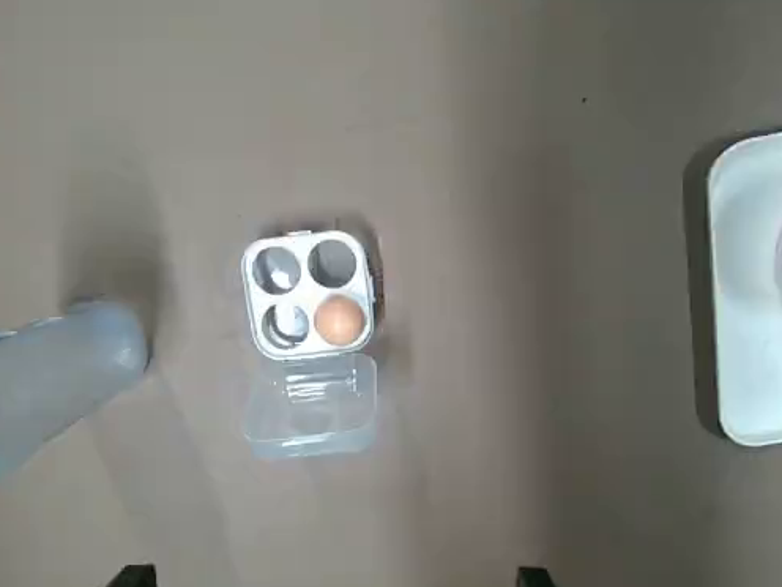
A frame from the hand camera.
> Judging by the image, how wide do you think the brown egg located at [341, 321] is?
The brown egg located at [341, 321]: about 1.6 inches.
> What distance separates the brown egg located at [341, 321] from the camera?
Somewhere near 19.3 inches.
